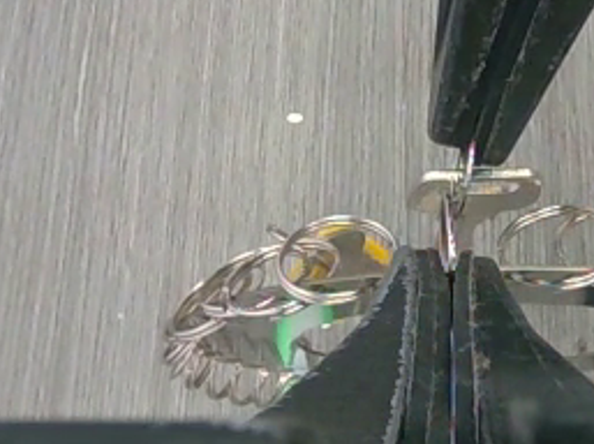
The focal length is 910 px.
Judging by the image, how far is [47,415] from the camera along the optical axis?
34.7 centimetres

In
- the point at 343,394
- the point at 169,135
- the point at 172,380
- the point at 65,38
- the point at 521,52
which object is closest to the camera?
the point at 343,394

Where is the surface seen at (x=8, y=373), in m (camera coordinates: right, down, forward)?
(-0.102, 0.054, 0.357)

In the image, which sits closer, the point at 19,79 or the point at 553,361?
the point at 553,361

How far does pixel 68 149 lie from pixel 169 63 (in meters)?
0.052

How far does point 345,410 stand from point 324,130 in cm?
26.3

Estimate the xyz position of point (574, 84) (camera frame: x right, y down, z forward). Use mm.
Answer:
(100, -50, 317)

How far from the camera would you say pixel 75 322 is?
354 mm

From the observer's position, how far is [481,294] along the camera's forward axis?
4.69 inches

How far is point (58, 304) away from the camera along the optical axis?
35.9 centimetres

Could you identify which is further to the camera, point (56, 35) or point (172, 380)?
point (56, 35)

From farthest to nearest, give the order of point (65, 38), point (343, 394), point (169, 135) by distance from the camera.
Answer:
point (65, 38) > point (169, 135) > point (343, 394)

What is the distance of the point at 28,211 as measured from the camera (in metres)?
0.374

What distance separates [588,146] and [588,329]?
0.065 metres

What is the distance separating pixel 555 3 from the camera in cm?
12.3

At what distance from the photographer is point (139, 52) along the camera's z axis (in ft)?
1.244

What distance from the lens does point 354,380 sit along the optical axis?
0.305 ft

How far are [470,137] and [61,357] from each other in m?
0.241

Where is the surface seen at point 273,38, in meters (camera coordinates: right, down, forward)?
(-0.009, -0.072, 0.361)

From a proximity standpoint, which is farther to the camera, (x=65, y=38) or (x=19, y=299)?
(x=65, y=38)

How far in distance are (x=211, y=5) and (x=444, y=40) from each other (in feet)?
0.798

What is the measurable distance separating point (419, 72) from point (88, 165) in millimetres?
134

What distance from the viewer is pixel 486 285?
0.407 feet
